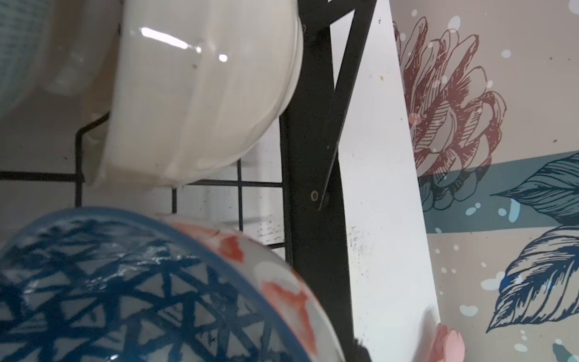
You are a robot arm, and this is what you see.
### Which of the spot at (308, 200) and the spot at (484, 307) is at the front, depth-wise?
Pretty sure it's the spot at (308, 200).

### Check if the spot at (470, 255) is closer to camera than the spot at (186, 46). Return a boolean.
false

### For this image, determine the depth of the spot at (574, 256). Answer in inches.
Estimated at 12.2 inches.

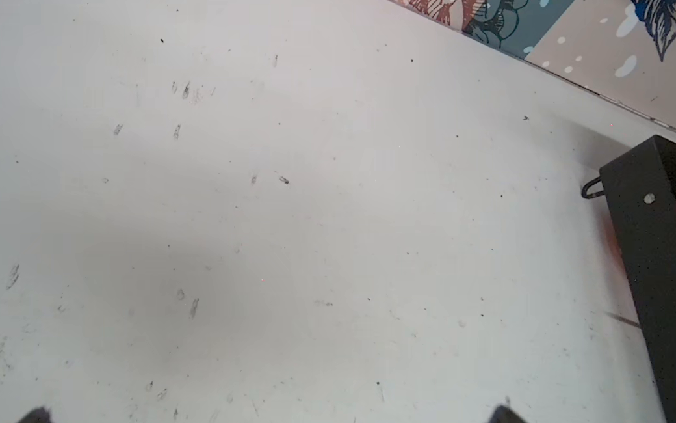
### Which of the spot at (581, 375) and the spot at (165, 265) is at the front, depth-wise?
Pretty sure it's the spot at (165, 265).

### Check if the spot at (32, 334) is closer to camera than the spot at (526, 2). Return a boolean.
true

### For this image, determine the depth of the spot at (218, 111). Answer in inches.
Estimated at 12.6 inches.

